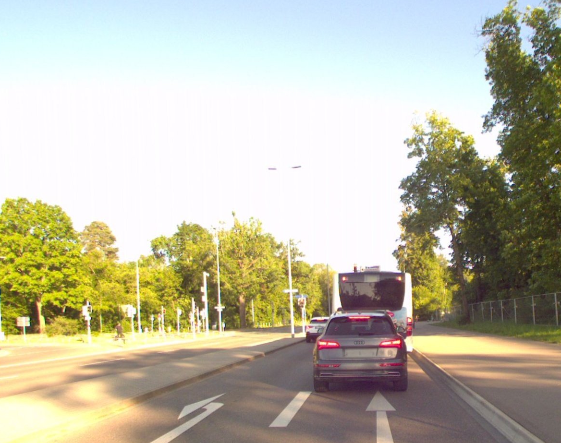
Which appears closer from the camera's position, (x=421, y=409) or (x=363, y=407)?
(x=421, y=409)

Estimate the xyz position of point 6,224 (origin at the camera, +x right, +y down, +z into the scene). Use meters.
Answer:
(-39.08, 1.37, 77.71)

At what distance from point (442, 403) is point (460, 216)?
33.8 meters

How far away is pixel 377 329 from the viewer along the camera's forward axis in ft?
28.0

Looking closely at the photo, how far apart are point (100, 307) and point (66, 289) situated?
5642mm

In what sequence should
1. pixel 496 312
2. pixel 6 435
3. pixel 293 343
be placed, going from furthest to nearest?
pixel 496 312
pixel 293 343
pixel 6 435

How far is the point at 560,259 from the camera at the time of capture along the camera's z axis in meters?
26.1

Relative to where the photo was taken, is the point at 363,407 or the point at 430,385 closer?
the point at 363,407

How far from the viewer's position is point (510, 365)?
995cm

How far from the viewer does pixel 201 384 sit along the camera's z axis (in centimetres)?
1063

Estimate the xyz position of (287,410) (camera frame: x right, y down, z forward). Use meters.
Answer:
(0.11, 3.00, 7.25)

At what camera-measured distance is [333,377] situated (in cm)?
834

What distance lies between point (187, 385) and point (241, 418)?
406cm

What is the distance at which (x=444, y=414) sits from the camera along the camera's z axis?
20.7 feet

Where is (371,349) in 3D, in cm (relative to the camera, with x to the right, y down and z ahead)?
(171, 236, 838)

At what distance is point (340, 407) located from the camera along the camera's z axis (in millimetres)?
7477

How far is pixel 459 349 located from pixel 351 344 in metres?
8.67

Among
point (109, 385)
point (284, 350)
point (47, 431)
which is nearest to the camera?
point (47, 431)

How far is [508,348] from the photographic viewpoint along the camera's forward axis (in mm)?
14332

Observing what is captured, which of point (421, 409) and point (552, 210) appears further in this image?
point (552, 210)

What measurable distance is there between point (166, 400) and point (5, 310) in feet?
260

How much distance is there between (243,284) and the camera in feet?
238

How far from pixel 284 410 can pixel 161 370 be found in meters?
6.67
